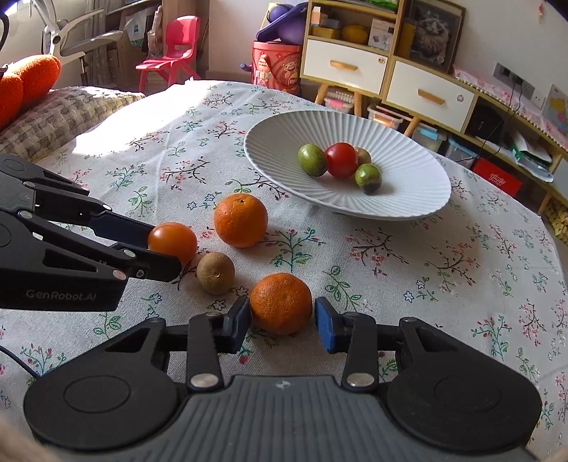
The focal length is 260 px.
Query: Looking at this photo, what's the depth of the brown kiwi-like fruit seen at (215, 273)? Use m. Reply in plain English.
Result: The range from the camera to the brown kiwi-like fruit seen at (215, 273) is 0.162 m.
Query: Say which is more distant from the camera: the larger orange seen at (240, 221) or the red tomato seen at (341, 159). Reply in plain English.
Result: As for the larger orange seen at (240, 221) and the red tomato seen at (341, 159), the farther away is the red tomato.
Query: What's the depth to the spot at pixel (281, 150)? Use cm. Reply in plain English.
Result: The spot at pixel (281, 150) is at a depth of 26.2 cm.
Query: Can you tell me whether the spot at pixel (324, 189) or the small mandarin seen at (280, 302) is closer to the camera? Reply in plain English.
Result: In the depth comparison of the spot at pixel (324, 189) and the small mandarin seen at (280, 302), the closer one is the small mandarin seen at (280, 302).
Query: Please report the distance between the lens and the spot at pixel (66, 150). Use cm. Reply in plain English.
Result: Relative to the camera, the spot at pixel (66, 150) sits at a depth of 27.7 cm.
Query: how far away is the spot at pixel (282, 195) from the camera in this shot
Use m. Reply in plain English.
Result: Seen from the camera, the spot at pixel (282, 195) lies at a depth of 0.244 m.
